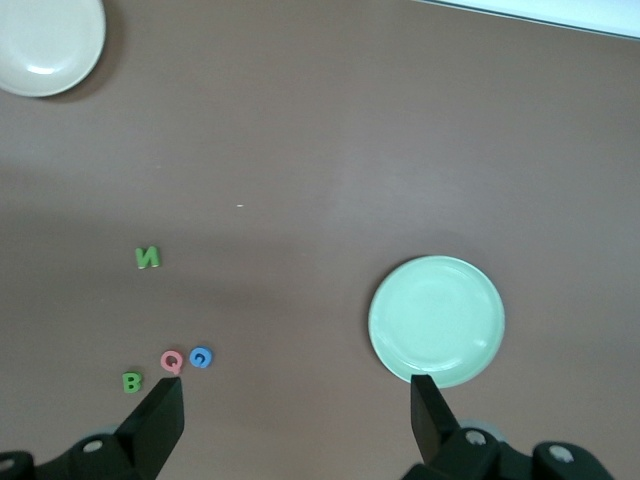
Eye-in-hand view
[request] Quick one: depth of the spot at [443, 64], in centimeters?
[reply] 56 centimeters
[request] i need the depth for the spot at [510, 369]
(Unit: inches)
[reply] 23 inches
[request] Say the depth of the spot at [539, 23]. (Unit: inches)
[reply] 22 inches
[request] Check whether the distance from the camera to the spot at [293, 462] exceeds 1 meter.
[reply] Nope
